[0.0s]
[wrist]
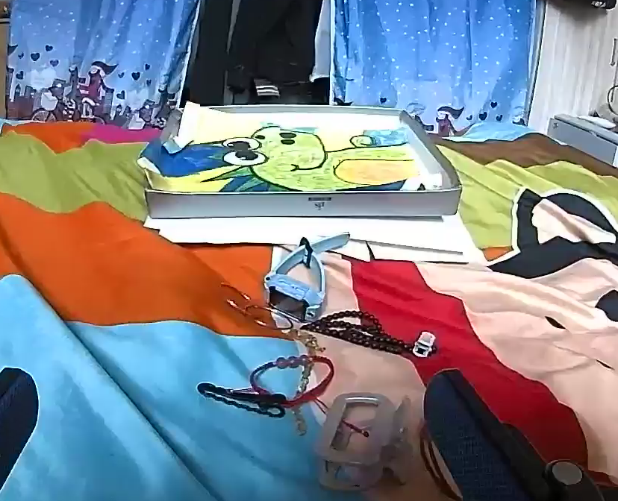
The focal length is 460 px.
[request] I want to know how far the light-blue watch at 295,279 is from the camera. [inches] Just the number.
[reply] 15.7
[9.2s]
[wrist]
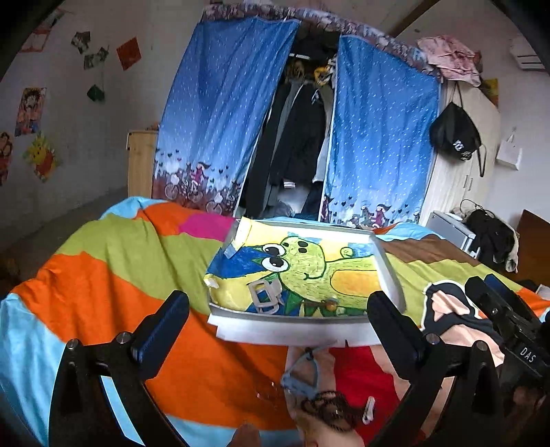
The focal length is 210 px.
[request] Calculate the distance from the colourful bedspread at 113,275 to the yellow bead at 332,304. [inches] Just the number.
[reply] 16.3
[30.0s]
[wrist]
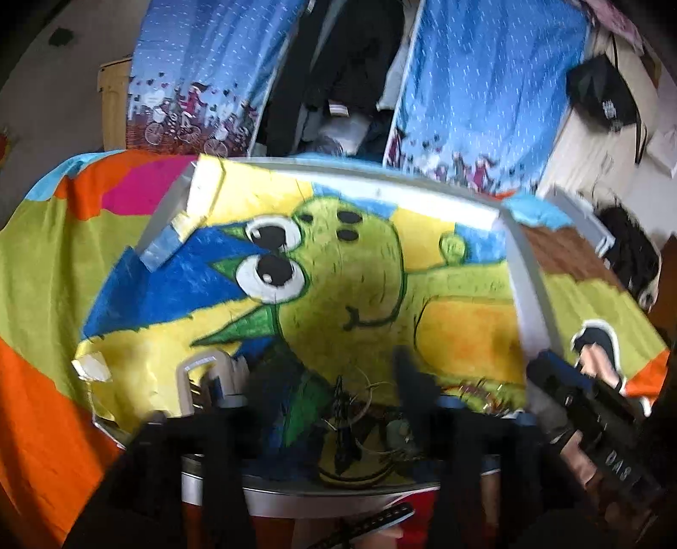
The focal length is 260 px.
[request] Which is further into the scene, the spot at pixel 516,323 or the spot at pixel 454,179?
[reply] spot at pixel 454,179
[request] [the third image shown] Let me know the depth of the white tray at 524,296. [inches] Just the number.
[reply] 8.4
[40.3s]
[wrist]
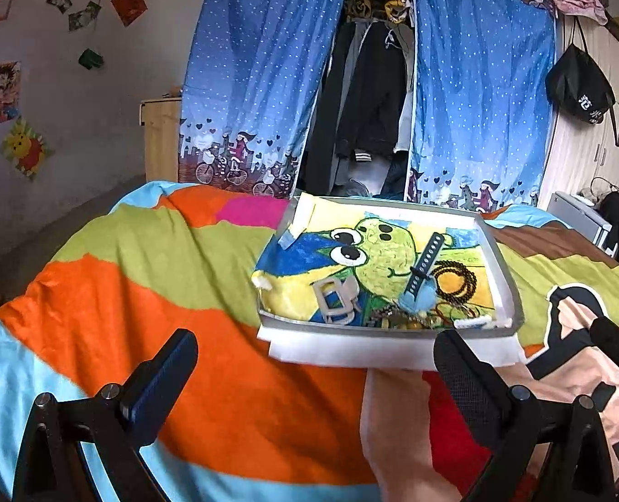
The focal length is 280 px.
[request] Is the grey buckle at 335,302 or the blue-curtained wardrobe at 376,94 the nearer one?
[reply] grey buckle
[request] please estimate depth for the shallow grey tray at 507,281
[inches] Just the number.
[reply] 13.4
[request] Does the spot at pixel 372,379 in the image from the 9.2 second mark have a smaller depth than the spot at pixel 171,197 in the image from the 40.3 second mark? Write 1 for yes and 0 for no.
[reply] 1
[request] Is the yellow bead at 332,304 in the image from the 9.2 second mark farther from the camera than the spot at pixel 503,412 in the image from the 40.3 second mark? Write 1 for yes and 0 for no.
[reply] 1
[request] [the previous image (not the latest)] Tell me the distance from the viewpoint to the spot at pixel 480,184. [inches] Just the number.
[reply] 31.9
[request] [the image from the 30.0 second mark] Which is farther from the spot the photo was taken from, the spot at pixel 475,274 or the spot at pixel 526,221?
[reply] spot at pixel 526,221
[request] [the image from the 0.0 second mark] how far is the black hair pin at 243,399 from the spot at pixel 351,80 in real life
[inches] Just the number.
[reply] 44.5
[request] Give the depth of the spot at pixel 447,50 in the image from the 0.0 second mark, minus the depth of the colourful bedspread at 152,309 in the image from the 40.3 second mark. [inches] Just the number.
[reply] 35.7
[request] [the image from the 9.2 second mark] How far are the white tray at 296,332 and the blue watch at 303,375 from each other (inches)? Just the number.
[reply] 2.9
